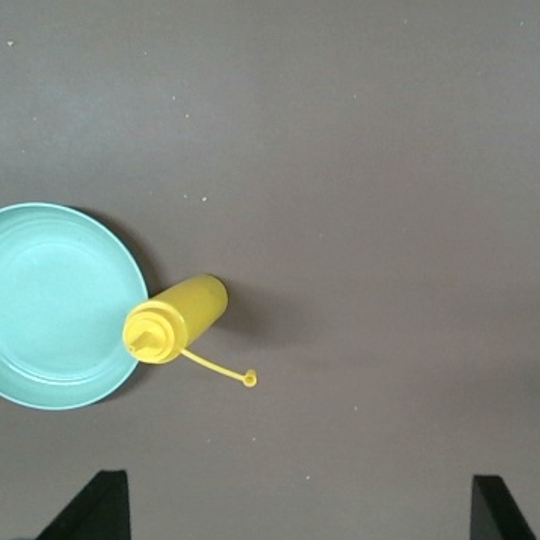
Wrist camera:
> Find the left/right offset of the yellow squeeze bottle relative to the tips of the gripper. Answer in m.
left by 0.112 m
